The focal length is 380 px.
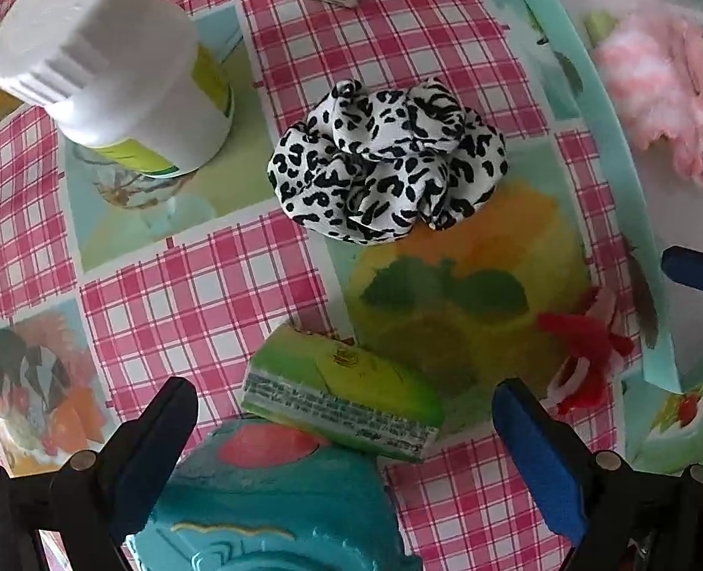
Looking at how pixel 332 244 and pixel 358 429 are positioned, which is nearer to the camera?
pixel 358 429

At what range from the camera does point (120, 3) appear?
0.190 feet

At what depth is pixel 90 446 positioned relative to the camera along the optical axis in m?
0.15

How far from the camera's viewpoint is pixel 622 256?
0.15m

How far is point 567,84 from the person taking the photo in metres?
0.14

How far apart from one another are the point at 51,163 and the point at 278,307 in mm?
152

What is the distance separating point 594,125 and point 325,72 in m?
0.13

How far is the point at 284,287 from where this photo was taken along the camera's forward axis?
0.15 m

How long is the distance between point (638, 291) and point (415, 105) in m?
0.14

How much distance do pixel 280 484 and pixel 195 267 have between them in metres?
0.10

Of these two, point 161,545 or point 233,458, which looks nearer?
point 161,545

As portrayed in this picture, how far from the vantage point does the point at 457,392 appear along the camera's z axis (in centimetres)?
15.3

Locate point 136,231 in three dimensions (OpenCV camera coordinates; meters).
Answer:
(-0.099, -0.025, 0.152)

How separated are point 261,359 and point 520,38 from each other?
0.19m

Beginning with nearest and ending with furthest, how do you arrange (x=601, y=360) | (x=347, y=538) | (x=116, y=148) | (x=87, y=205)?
(x=347, y=538)
(x=116, y=148)
(x=601, y=360)
(x=87, y=205)

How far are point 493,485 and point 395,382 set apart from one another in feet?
0.30

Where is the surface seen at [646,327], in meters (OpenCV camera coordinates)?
(0.142, 0.021, 0.140)

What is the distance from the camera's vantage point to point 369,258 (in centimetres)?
15.0

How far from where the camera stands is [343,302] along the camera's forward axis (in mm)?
151

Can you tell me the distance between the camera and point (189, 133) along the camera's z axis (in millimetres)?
118

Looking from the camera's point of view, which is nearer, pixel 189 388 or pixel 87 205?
pixel 189 388

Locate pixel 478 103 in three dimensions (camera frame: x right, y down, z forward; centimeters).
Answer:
(5.7, -8.0, 14.7)

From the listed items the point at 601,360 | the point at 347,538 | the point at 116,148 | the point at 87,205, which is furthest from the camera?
the point at 87,205
